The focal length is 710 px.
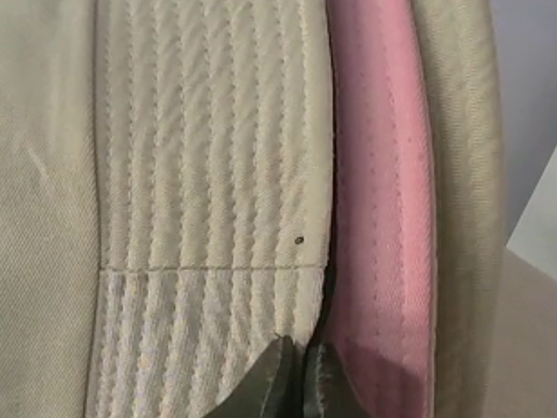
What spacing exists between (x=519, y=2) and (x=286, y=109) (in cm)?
63.3

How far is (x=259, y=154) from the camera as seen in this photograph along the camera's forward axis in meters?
0.15

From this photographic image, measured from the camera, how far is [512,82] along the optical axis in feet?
2.39

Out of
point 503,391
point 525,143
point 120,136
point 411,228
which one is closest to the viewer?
point 411,228

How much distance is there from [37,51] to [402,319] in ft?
0.35

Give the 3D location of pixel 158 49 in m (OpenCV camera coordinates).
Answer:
(-0.026, -0.035, 0.163)

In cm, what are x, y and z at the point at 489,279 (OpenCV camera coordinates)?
(4.2, 1.4, 13.8)

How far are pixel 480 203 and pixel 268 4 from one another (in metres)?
0.06

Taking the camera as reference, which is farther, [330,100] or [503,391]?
[503,391]

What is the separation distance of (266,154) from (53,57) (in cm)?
6.0

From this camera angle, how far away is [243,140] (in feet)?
0.49

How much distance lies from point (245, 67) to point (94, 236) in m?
0.05

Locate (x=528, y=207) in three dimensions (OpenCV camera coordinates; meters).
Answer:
(0.259, -0.002, 0.718)

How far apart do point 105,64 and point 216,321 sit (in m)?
0.07

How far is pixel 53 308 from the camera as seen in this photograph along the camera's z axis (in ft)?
0.52

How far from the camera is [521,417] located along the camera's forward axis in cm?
20.3

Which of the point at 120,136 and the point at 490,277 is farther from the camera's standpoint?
the point at 120,136

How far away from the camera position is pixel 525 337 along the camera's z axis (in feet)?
0.69

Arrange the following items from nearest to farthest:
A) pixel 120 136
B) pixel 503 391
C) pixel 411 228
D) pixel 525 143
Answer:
pixel 411 228
pixel 120 136
pixel 503 391
pixel 525 143

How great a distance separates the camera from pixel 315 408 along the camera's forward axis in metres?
0.10

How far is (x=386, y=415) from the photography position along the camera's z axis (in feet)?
0.44

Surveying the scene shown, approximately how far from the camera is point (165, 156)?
6.17 inches

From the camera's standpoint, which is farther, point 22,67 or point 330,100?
point 22,67
